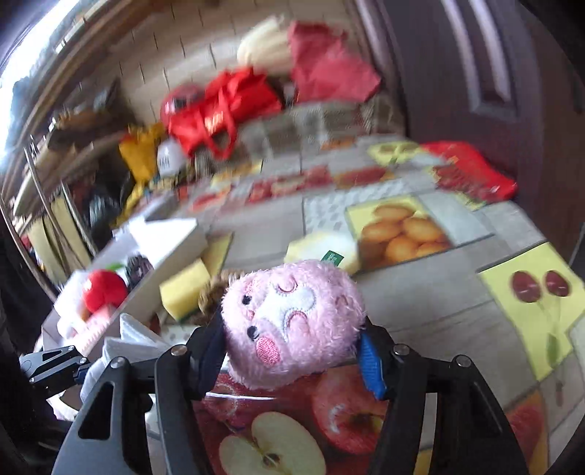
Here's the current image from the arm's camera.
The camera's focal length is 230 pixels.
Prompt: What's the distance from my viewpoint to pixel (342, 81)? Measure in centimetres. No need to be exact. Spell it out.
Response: Fifty-one centimetres.

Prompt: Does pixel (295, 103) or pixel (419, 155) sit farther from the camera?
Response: Pixel (295, 103).

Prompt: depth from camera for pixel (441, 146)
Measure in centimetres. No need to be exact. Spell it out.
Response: Fifty-five centimetres.

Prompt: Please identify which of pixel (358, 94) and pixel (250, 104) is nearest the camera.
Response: Pixel (358, 94).

